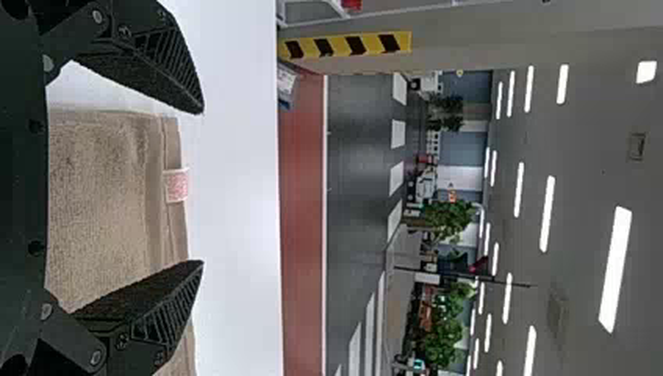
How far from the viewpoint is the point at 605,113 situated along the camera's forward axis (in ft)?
12.319

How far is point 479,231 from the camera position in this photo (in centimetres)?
1109.4

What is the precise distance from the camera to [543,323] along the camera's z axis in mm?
5329

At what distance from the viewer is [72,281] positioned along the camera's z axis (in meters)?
0.208

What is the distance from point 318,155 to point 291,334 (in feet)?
4.750

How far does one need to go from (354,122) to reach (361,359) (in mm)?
3492

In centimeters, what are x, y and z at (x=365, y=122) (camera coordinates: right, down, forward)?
(42.6, -81.0, 432.6)

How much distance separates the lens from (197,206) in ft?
1.077

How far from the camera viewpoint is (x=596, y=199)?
383.7 centimetres

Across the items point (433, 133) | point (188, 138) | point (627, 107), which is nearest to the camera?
point (188, 138)

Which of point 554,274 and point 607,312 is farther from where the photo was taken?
point 554,274

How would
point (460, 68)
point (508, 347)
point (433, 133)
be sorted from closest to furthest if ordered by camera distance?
point (460, 68) → point (508, 347) → point (433, 133)

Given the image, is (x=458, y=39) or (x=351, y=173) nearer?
(x=458, y=39)

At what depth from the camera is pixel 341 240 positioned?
3716mm

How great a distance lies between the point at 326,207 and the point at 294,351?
1242 millimetres

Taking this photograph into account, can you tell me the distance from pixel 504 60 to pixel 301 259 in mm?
1989

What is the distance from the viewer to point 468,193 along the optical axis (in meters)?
11.614

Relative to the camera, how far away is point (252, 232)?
418 millimetres

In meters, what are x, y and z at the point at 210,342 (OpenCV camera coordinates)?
(-0.128, 0.164, 0.354)

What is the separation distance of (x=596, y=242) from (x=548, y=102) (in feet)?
10.362

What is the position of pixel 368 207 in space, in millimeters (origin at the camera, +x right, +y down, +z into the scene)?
(521, 299, 4848)

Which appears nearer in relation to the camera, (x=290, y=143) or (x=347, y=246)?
(x=290, y=143)

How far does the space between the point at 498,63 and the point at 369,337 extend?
15.297 feet
